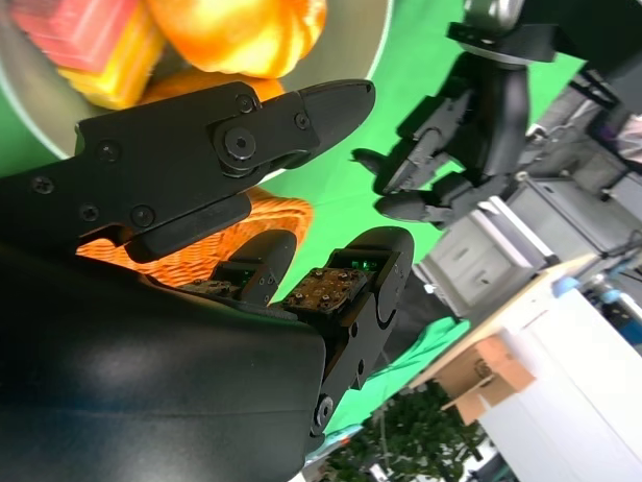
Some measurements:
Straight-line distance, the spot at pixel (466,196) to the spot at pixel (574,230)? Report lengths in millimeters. The distance is about 2242 millimeters.
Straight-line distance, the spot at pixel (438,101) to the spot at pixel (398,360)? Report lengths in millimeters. The distance is about 958 millimeters.
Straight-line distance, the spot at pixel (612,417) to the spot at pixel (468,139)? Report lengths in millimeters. The distance is about 2414 millimeters.
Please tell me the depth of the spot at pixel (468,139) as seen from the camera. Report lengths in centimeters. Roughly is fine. Maybe 32 centimeters.
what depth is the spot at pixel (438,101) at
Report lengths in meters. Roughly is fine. I'd estimate 0.30 meters.
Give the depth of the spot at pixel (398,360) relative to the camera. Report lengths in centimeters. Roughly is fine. That's 114 centimeters.
